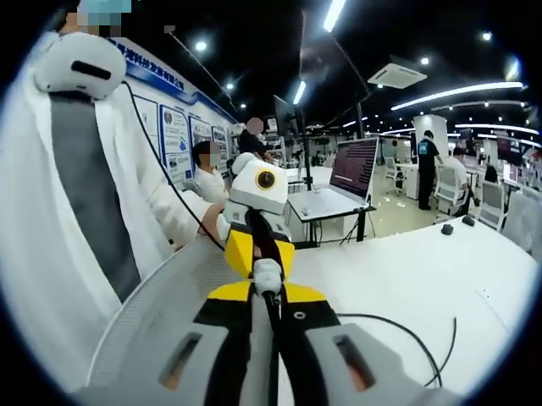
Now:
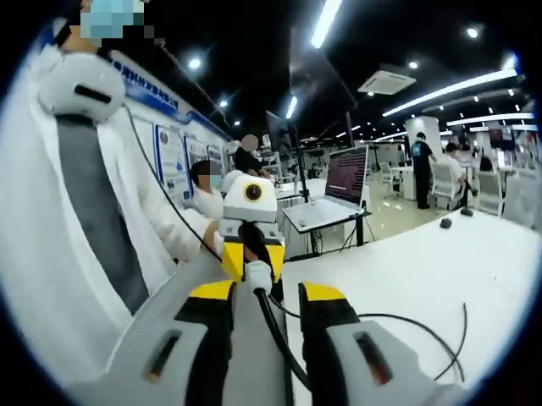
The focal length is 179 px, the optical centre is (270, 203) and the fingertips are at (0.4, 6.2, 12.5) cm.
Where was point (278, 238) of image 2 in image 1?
[285, 232]
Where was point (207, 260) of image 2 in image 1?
[204, 244]
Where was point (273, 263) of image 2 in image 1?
[284, 262]
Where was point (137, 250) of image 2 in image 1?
[130, 231]
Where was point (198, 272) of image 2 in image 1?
[195, 257]
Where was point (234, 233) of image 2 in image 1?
[241, 220]
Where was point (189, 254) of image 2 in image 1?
[186, 237]
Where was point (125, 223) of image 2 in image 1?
[119, 203]
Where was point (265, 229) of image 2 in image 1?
[272, 221]
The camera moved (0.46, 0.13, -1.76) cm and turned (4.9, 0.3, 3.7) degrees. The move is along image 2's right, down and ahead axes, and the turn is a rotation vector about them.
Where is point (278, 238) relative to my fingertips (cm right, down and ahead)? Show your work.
Same point in image 1: (285, 232)
Lens distortion: small
Corrected for the turn = (285, 232) rotated by (-4.9, -0.3, -3.7) degrees = (287, 247)
Shift in x = 287 - 278 = 9 px, too small to triangulate
Depth by eye ≈ 21.2 cm
Right of the camera = (x - centre x) · depth / focal length = (278 - 270) · 21.2 / 179 = 0.9 cm
Down from the camera = (y - centre y) · depth / focal length = (238 - 203) · 21.2 / 179 = 4.1 cm
Offset = (right, down, depth) - fingertips = (0.9, 4.1, 21.2) - (0.4, 6.2, 12.5) = (0.5, -2.1, 8.7) cm
Between the fingers? no
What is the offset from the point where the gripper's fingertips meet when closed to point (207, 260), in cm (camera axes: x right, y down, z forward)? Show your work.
Same point in image 1: (204, 244)
Lens distortion: small
Corrected for the turn = (204, 244) rotated by (-4.9, -0.3, -3.7) degrees = (205, 265)
Shift in y = 265 - 260 = 5 px, too small to triangulate
Depth by eye ≈ 30.2 cm
Right of the camera ≈ -11.7 cm
Down from the camera ≈ 10.4 cm
Offset = (right, down, depth) - fingertips = (-11.7, 10.4, 30.2) - (0.4, 6.2, 12.5) = (-12.1, 4.2, 17.7) cm
Between the fingers? no
